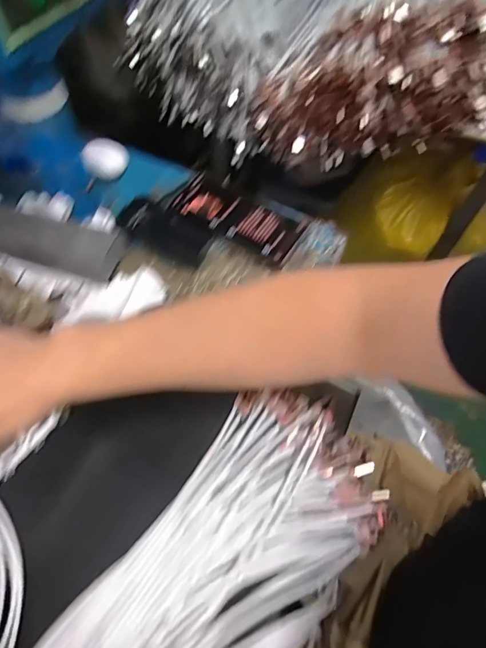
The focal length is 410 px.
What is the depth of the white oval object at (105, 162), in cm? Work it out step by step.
Opposite edges: (81, 158), (129, 158)
Physical size ≈ 6.0 cm
Size in pixels = 129 - 81 = 48 px
Distance = focal length × physical size / size in pixels = 410 × 6.0 / 48 = 51.2 cm
